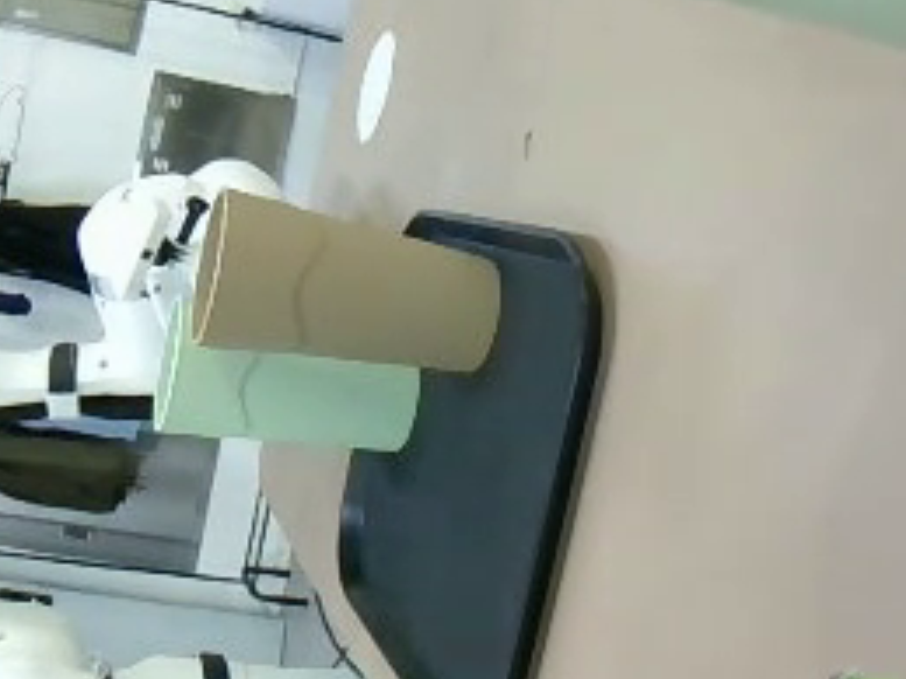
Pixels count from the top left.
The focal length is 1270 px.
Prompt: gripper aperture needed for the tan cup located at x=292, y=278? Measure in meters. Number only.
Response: 0.072

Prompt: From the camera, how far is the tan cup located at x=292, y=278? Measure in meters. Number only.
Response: 0.639

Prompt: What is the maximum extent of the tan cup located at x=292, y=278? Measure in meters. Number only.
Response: 0.162

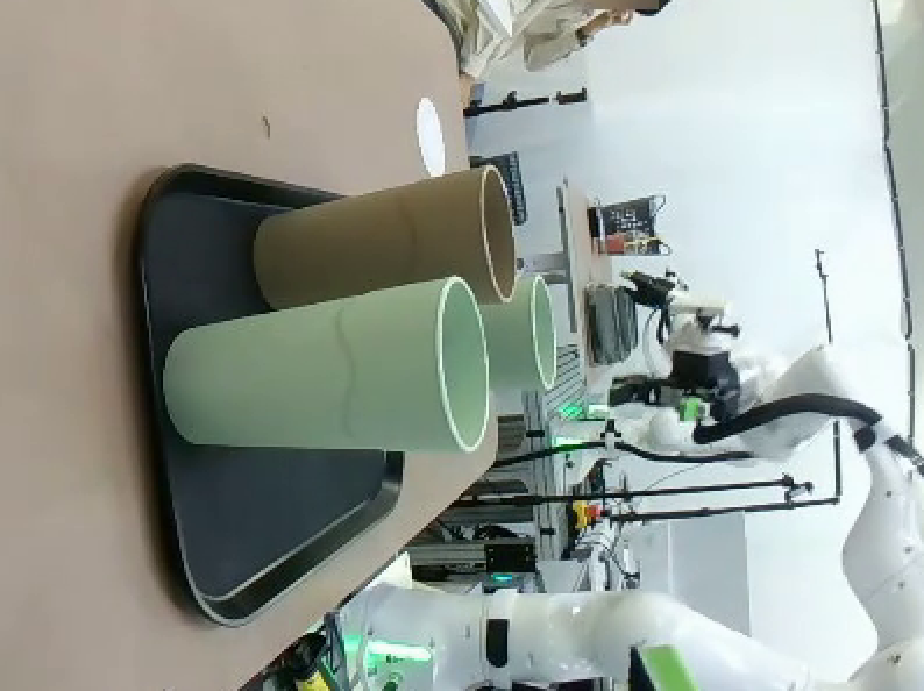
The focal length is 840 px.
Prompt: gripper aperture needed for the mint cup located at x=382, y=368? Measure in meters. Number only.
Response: 0.071

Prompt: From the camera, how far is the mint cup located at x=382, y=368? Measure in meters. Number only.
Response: 0.384

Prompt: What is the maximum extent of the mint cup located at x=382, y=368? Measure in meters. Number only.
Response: 0.172

